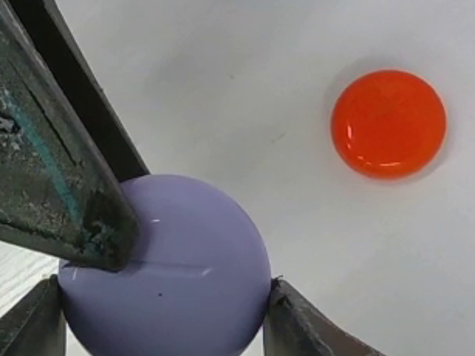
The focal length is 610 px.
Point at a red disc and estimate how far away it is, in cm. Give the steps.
Position in the image: (389, 116)
Opposite edges: (331, 124), (444, 124)
Size in pixels = 444 - 331 = 113 px
Actual size: about 4.8 cm
Distance from the camera = focal length * actual size / size in pixels = 610 * 4.8 / 113 = 25.9 cm
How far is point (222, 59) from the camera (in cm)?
30.0
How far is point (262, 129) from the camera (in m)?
0.292
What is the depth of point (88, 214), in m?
0.125
